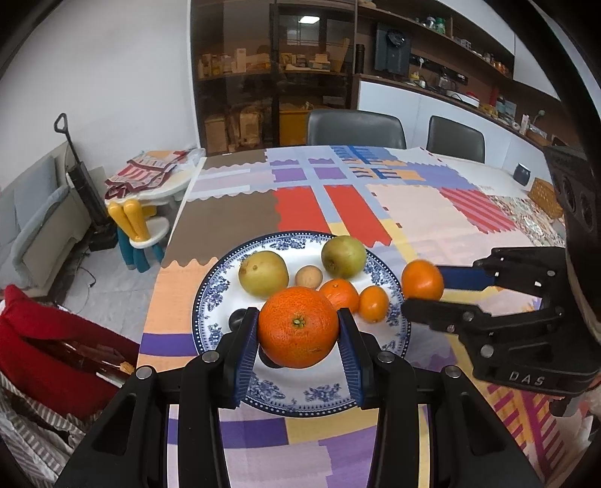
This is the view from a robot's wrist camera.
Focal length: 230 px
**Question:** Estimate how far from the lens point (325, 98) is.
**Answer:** 1120 millimetres

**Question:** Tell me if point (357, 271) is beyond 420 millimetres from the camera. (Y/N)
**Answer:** N

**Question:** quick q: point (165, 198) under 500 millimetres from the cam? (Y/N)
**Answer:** N

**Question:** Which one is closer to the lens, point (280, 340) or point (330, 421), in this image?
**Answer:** Point (280, 340)

